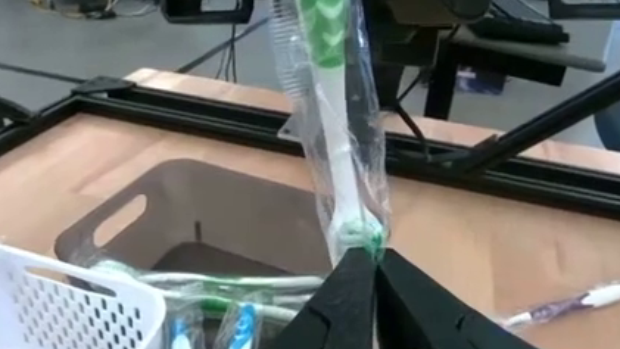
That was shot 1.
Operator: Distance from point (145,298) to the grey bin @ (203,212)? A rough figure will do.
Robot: They're about 0.15m apart.
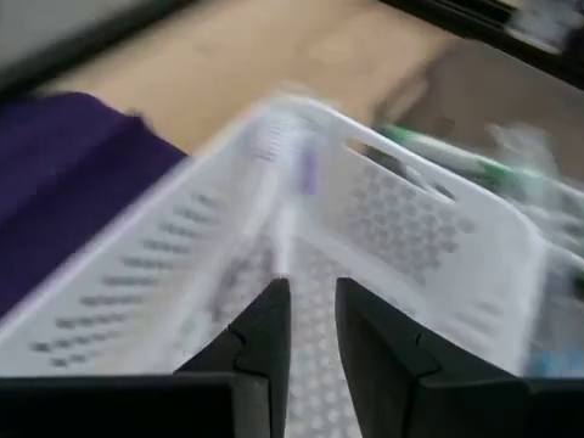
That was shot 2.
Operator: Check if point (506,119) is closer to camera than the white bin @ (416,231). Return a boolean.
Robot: false
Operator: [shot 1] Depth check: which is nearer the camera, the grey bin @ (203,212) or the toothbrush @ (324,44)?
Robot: The toothbrush is the nearer one.
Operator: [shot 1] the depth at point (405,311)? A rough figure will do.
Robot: Somewhere near 0.08m.
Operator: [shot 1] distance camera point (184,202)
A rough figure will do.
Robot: 0.41m.
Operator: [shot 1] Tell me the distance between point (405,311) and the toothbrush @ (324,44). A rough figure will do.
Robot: Roughly 0.06m in a straight line.
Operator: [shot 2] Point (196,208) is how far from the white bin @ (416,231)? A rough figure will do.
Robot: ~0.12m
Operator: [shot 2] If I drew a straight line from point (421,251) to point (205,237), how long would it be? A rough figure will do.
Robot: approx 0.12m
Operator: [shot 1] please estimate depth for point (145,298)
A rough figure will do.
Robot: Somewhere near 0.27m.
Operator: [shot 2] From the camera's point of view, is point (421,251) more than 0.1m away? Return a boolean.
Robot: true
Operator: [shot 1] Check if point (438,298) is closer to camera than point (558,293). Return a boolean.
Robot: true
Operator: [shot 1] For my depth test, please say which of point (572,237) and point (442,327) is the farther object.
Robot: The more distant is point (572,237).
